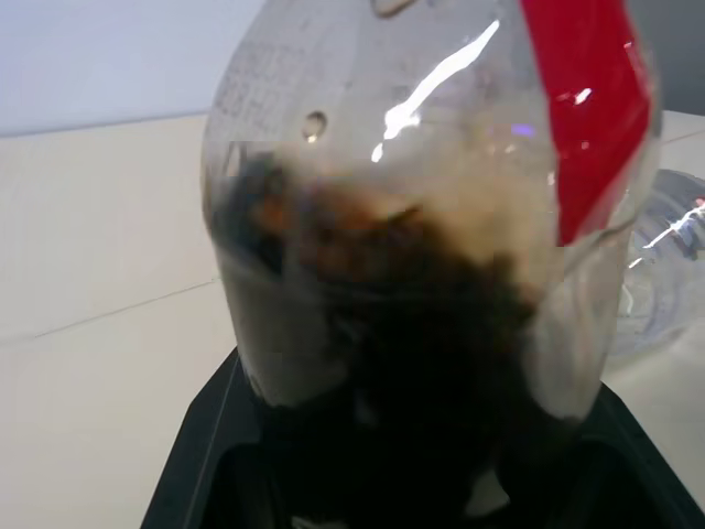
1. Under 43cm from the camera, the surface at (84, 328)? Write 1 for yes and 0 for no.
1
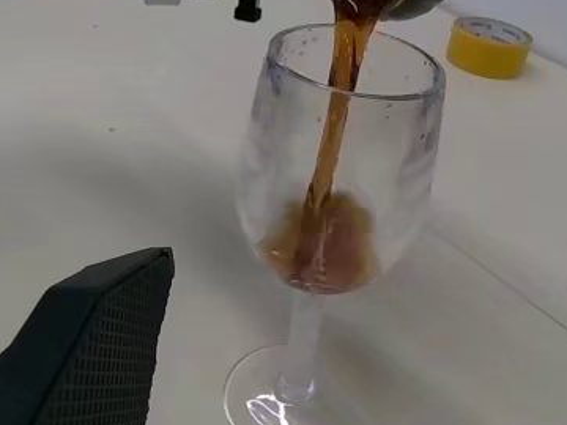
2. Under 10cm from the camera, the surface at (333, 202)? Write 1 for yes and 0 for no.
0
